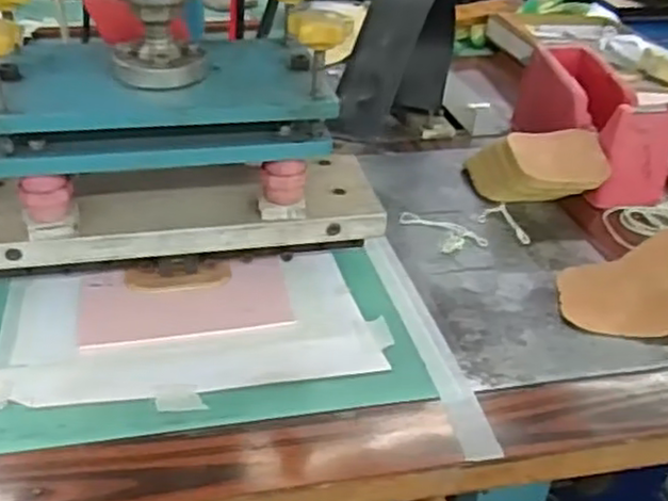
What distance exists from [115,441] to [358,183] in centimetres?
25.8

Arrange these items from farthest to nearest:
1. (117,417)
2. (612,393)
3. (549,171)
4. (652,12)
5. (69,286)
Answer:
(652,12)
(549,171)
(69,286)
(612,393)
(117,417)

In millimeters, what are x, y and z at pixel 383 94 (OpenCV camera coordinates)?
(41, -134, 661)

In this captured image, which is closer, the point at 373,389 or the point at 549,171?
the point at 373,389

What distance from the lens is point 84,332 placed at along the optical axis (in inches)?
20.51

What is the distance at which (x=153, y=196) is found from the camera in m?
0.531

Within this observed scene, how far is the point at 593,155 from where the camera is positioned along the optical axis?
0.703 metres

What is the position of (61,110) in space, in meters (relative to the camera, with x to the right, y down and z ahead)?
(-0.169, -0.086, 0.459)

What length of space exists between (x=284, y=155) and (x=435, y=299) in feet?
0.555

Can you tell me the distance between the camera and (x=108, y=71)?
19.44 inches

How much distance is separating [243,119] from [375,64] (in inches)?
9.78

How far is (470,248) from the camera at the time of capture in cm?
64.0

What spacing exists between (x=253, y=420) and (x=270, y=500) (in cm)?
5.7

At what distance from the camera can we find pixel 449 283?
596 mm

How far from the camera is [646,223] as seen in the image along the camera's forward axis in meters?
0.683

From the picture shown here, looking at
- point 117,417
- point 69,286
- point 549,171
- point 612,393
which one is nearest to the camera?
point 117,417

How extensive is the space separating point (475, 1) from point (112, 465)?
0.890m

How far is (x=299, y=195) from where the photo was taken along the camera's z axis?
523 mm

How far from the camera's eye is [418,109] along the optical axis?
0.813m

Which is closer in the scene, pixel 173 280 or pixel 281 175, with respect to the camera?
pixel 281 175

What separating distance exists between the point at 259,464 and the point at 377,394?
10.1 cm

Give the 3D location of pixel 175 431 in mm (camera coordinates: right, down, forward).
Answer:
(-98, 111, 447)

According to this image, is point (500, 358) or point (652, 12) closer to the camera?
point (500, 358)
